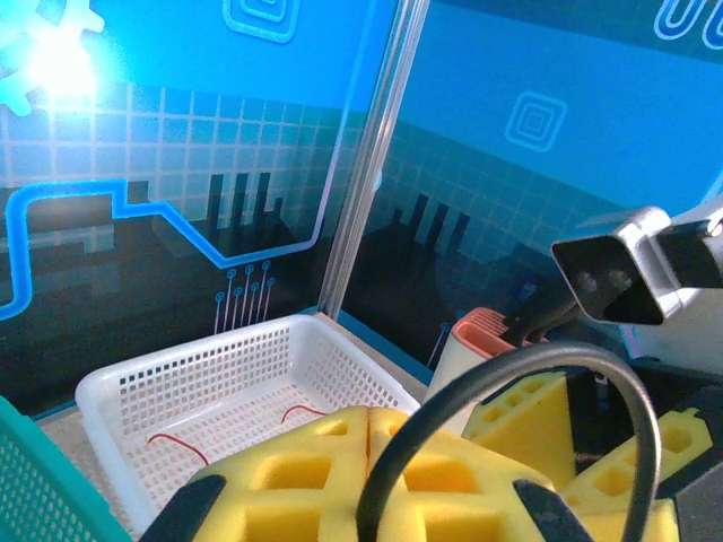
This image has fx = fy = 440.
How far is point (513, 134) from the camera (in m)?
0.67
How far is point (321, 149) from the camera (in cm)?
73.9
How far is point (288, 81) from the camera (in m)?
0.62
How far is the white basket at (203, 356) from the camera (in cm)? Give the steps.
Actual size ≈ 35.3 cm
Edges: (99, 461), (356, 346)
Apparent size = sqrt((356 - 99)^2 + (461 - 346)^2) = 282 px
Depth = focal length * actual size / apparent size = 440 * 35.3 / 282 = 55.1 cm
